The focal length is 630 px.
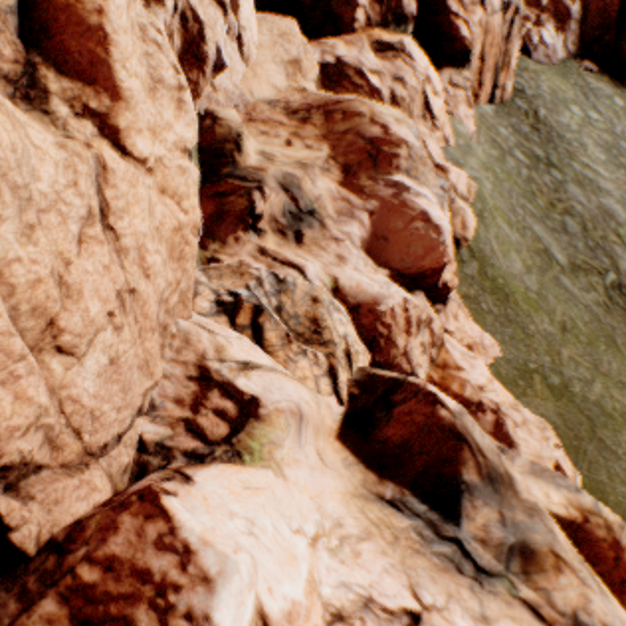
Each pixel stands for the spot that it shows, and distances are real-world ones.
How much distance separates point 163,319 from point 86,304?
202cm

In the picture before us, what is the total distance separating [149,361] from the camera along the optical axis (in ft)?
29.3

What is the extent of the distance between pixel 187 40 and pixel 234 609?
11.6m

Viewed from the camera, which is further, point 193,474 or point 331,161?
point 331,161

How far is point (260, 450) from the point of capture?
8940mm

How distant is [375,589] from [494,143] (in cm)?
2501

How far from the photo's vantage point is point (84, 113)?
26.6 feet

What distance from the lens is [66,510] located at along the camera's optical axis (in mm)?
6815

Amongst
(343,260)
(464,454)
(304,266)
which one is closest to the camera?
(464,454)

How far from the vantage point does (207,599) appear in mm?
5776

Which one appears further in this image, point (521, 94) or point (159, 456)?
point (521, 94)

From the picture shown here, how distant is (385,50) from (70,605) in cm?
2344

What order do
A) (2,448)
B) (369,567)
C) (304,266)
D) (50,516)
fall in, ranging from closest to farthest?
(2,448) → (50,516) → (369,567) → (304,266)

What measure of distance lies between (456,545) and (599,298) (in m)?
18.6

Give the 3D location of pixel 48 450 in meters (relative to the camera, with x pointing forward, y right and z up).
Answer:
(6.96, -3.11, -1.62)

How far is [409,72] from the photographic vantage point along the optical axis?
79.4ft

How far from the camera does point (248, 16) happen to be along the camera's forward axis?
1899 centimetres

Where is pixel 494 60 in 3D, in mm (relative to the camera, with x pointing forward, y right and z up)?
(31335, 7945, 11510)

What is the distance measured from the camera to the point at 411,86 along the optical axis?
941 inches

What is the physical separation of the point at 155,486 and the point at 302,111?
44.9 ft

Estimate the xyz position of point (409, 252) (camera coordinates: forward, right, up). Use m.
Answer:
(15.92, 2.16, 1.42)

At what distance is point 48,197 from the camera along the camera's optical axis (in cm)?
704
